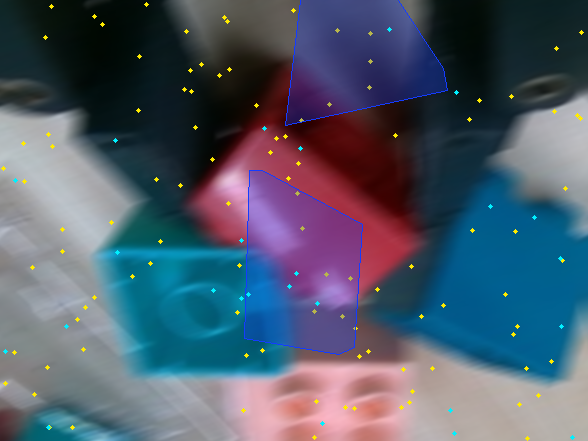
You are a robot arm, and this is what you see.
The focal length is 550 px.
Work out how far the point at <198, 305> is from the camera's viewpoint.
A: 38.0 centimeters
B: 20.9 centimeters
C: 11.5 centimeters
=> C
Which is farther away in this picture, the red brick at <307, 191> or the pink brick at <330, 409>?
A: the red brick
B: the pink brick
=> B
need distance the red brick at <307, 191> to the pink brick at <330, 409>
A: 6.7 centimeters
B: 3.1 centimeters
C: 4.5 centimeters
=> A
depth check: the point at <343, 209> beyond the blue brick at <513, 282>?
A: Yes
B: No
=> B
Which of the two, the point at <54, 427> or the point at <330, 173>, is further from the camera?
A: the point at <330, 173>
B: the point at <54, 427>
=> B
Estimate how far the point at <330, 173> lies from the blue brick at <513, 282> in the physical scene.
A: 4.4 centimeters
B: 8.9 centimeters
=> A
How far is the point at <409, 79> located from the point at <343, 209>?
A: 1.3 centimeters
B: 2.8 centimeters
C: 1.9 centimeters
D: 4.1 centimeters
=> D
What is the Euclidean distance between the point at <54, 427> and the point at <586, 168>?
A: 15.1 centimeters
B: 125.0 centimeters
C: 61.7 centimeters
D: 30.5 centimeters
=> A
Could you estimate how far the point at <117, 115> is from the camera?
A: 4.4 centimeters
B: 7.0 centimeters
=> B
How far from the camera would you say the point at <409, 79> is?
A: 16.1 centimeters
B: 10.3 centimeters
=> B
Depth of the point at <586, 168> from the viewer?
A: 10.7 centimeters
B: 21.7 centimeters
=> A
